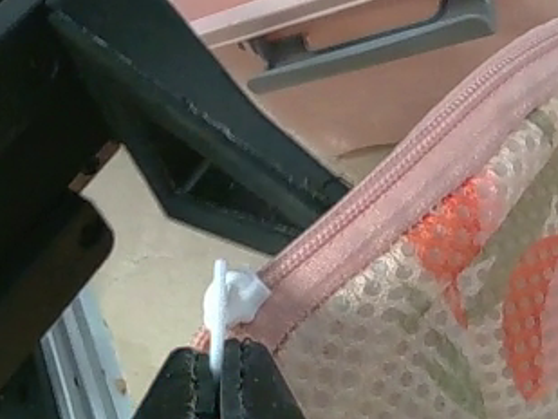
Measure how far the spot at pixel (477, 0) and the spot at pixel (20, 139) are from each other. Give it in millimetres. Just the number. 203
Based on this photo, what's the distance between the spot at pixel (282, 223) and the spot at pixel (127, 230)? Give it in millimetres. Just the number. 382
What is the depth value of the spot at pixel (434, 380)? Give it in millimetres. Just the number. 109
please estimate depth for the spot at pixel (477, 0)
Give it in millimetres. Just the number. 279
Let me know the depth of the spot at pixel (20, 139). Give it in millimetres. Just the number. 138
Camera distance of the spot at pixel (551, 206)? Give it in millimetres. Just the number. 118
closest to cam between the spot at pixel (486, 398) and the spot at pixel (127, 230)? spot at pixel (486, 398)
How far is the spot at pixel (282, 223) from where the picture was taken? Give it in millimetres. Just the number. 129
